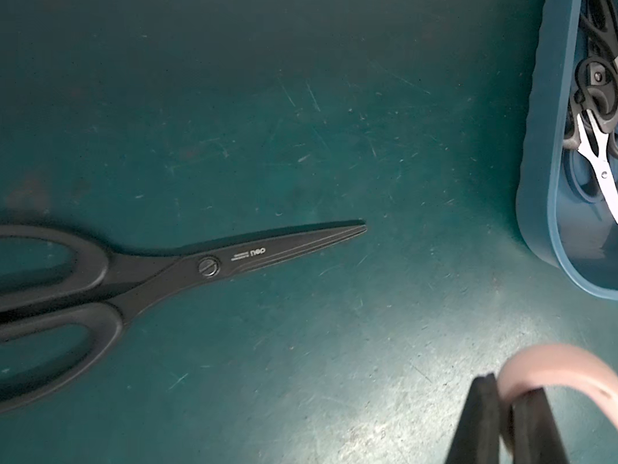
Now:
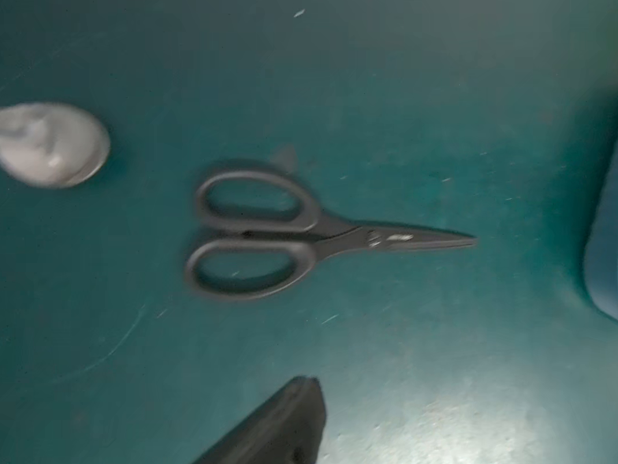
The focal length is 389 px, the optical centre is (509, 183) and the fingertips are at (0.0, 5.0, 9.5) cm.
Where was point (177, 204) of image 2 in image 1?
out of view
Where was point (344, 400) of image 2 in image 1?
out of view
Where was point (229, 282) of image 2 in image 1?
[2, 383]
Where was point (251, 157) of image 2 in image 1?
out of view
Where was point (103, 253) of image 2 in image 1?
out of view
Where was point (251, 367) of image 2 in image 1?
out of view
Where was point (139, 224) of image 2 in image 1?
out of view
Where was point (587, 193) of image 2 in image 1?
[510, 125]
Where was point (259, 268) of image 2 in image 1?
[42, 353]
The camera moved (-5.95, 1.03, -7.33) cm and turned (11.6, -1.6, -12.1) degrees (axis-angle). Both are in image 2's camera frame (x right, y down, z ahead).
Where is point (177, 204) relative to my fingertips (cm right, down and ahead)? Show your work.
Match in image 1: out of view, so can't triangulate
Depth ≈ 21.9 cm
Right of the camera = (x - centre x) · depth / focal length = (177 - 509) · 21.9 / 389 = -18.7 cm
Down from the camera = (y - centre y) · depth / focal length = (204 - 183) · 21.9 / 389 = 1.2 cm
Offset = (right, down, depth) - fingertips = (-18.7, 1.2, 21.9) - (0.0, 5.0, 9.5) = (-18.7, -3.8, 12.4) cm
Would the fingertips close on that exact spot? no
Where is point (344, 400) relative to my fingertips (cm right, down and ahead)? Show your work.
Match in image 1: out of view, so can't triangulate
Depth ≈ 24.5 cm
Right of the camera ≈ -10.4 cm
Down from the camera ≈ 12.8 cm
Offset = (right, down, depth) - fingertips = (-10.4, 12.8, 24.5) - (0.0, 5.0, 9.5) = (-10.4, 7.8, 15.0) cm
Would the fingertips close on that exact spot? no
